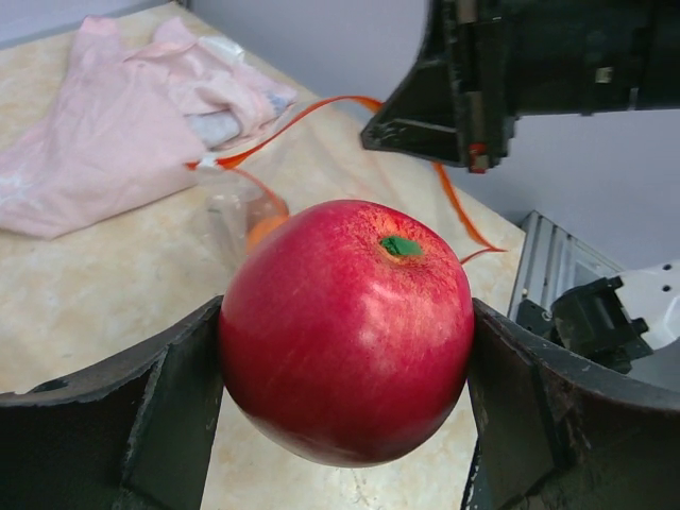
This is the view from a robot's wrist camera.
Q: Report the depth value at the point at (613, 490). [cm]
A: about 6.5 cm
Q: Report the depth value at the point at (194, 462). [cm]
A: about 11.1 cm
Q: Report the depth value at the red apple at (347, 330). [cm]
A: about 9.4 cm
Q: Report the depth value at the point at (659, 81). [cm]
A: about 17.6 cm
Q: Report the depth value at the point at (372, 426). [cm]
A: about 9.6 cm
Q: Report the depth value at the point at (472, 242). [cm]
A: about 61.1 cm
